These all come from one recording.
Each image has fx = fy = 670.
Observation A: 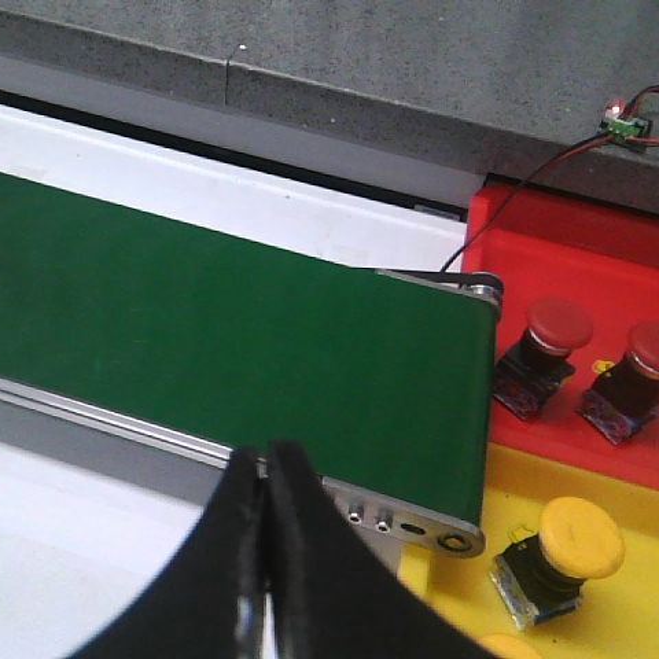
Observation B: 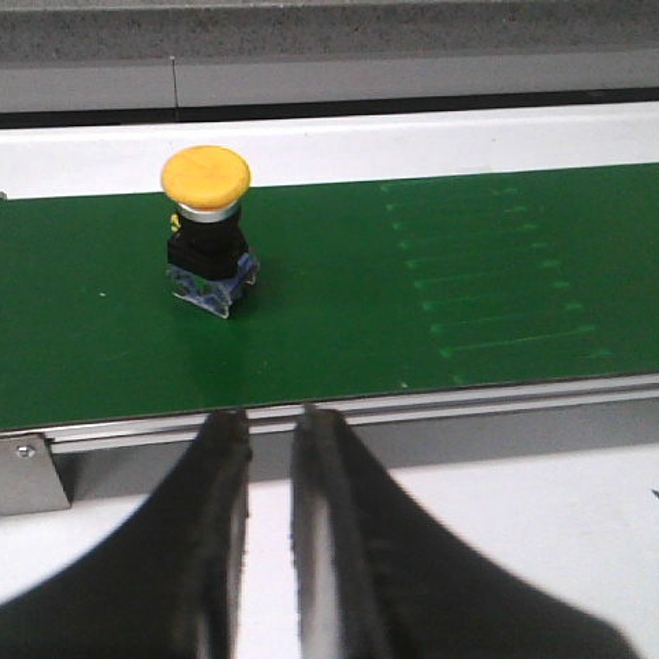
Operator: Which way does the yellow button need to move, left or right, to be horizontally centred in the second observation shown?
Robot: right
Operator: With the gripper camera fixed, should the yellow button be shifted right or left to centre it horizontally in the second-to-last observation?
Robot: left
